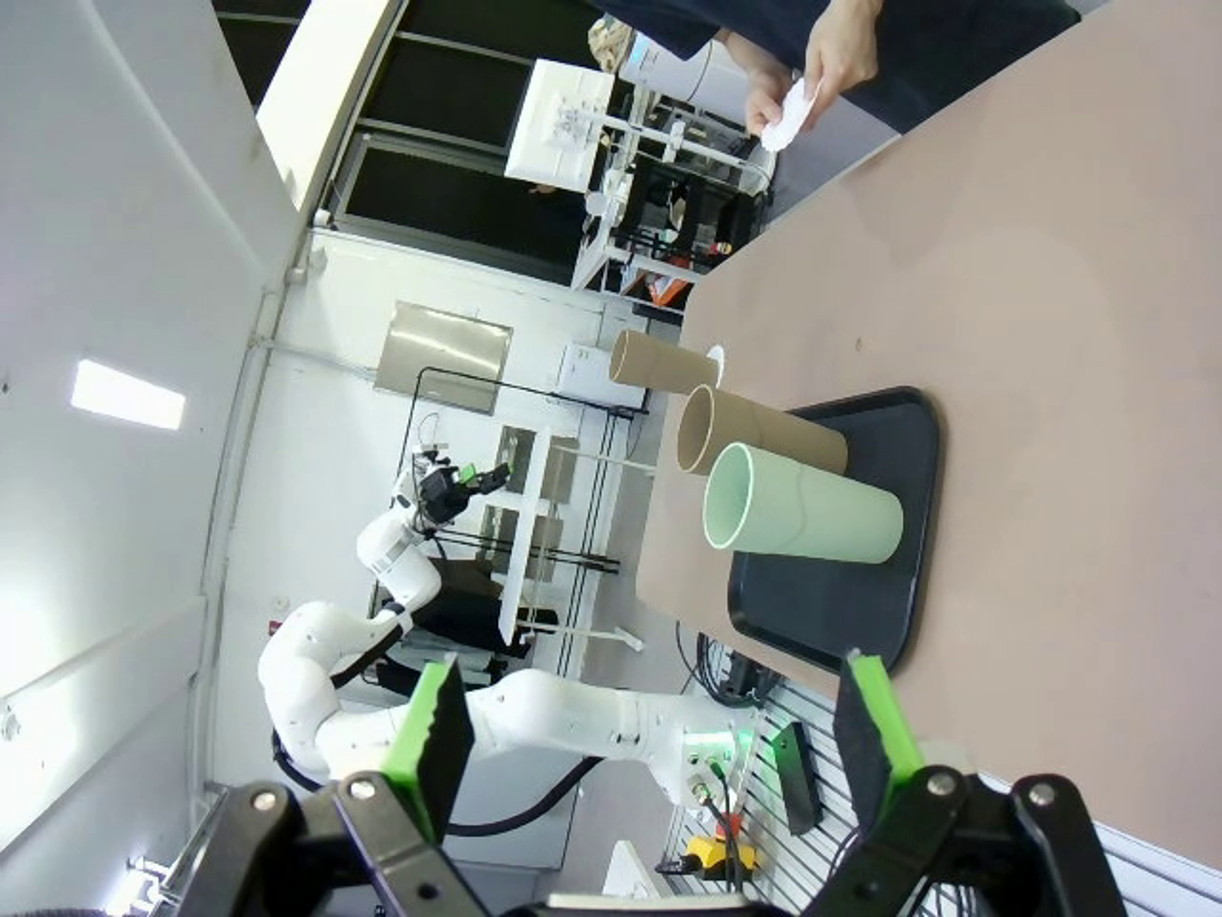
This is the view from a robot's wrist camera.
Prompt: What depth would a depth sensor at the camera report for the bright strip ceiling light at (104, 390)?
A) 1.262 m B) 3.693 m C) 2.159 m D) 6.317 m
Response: C) 2.159 m

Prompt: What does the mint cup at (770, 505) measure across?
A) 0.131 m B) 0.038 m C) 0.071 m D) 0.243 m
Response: C) 0.071 m

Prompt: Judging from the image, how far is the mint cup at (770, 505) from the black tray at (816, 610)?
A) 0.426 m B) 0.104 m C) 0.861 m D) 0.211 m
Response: D) 0.211 m

